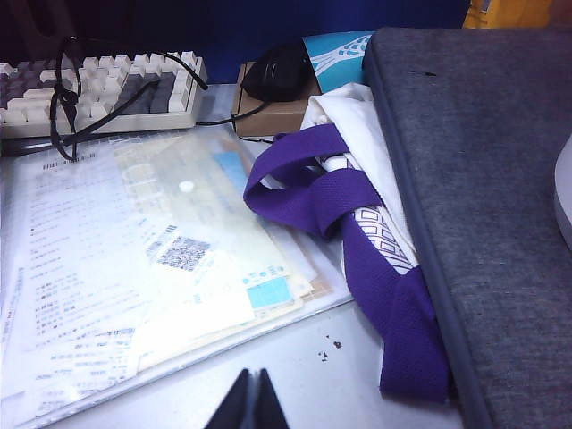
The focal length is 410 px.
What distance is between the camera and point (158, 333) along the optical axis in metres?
0.24

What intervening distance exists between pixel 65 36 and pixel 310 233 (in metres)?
0.42

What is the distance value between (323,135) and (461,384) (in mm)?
190

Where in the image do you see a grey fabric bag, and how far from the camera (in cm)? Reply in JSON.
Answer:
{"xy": [483, 179], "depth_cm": 24.8}

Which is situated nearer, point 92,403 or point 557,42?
point 92,403

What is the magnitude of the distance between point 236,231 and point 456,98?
0.19 m

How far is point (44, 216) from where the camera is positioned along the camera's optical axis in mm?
334

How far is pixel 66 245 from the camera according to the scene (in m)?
0.30

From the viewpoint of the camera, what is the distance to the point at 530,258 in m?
0.21

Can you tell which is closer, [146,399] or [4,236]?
[146,399]

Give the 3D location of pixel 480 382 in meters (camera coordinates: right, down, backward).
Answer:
(0.078, 0.070, -0.169)

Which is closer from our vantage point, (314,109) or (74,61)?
(314,109)

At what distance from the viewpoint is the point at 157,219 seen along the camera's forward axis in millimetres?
323

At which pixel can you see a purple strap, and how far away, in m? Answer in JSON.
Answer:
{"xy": [357, 241], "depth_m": 0.249}

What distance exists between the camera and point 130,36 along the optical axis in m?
0.53

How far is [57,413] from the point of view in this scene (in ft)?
0.68

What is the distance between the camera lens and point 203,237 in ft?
0.99

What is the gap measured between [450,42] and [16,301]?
15.52 inches

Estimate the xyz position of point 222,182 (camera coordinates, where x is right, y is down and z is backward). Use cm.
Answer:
(-6.1, -2.7, -36.2)
